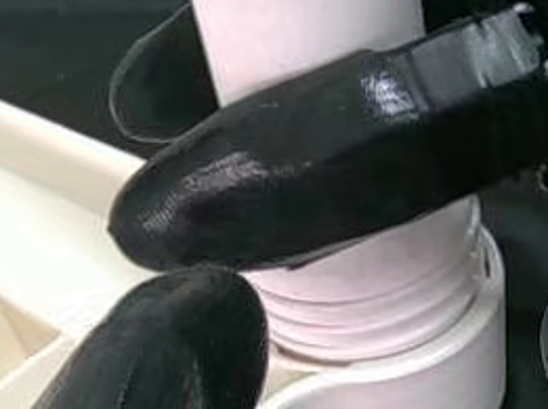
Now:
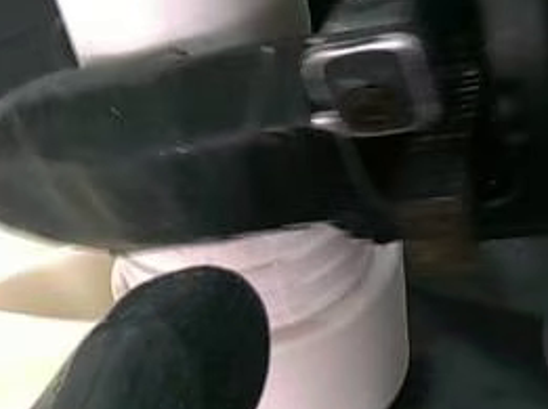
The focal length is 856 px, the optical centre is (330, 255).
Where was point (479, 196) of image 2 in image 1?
moved
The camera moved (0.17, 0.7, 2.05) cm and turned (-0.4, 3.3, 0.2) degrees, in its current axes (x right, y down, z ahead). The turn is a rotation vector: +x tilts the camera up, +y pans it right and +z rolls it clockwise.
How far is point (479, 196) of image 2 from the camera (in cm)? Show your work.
Same point in image 1: it moved, so can't triangulate
Depth by eye ≈ 10.9 cm
